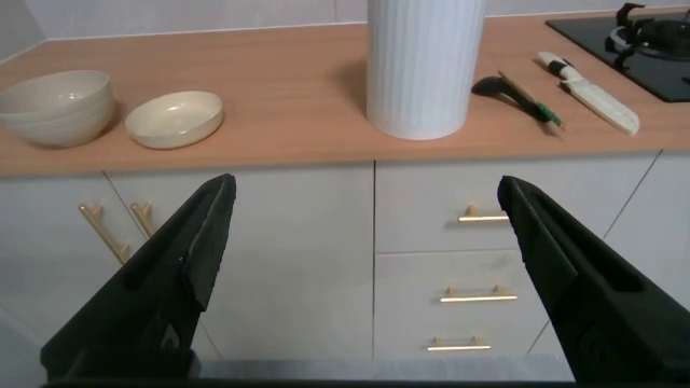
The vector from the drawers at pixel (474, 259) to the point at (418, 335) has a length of 29.1 cm.
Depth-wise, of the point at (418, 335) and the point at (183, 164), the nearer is the point at (183, 164).
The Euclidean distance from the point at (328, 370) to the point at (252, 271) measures 45.1 cm.
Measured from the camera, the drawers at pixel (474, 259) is 61.8 cm away.
